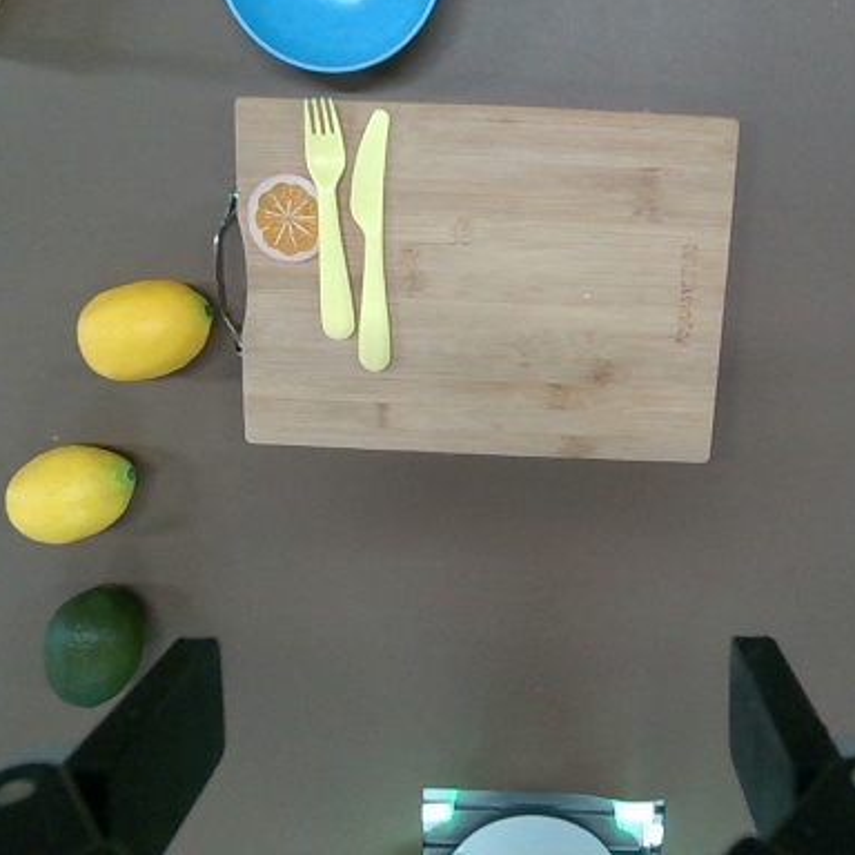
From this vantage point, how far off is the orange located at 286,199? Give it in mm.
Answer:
571
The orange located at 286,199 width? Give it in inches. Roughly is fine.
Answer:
2
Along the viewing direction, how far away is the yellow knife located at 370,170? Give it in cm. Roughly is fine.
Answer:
57
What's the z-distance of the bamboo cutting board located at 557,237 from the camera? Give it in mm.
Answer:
579
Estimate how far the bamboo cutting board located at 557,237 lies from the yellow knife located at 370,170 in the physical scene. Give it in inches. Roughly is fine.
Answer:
5
